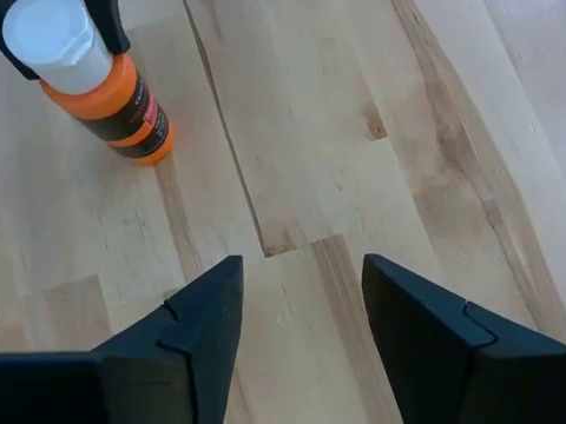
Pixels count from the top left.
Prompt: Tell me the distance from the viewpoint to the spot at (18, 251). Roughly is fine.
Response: About 20 cm.

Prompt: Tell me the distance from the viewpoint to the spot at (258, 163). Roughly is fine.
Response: About 21 cm.

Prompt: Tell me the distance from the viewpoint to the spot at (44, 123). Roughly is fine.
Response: About 21 cm.

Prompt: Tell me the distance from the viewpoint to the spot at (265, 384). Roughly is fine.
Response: About 20 cm.

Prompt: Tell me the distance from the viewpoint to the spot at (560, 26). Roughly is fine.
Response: About 24 cm.

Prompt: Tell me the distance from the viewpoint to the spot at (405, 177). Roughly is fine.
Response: About 22 cm.

